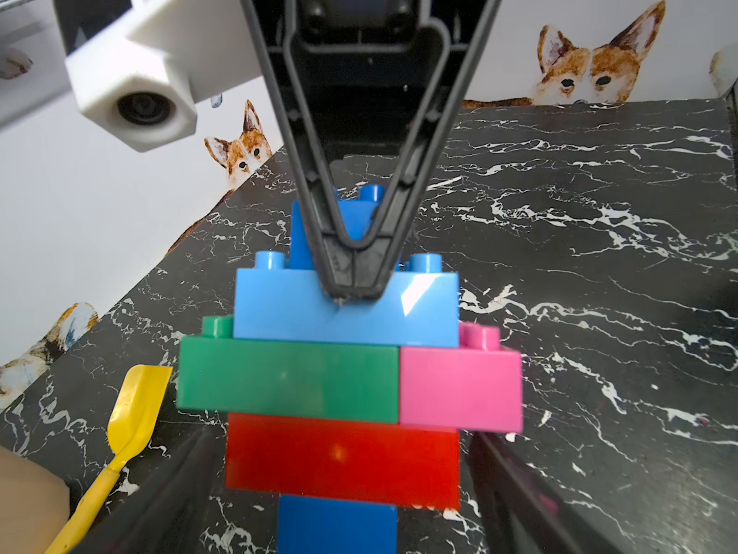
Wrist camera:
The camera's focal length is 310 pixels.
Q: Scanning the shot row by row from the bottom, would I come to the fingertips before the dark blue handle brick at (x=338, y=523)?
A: no
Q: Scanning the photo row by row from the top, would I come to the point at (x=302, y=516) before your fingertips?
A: no
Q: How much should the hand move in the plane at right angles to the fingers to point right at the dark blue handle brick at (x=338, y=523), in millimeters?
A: 2 to the left; 10 down
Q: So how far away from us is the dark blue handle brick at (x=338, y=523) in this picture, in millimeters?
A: 87
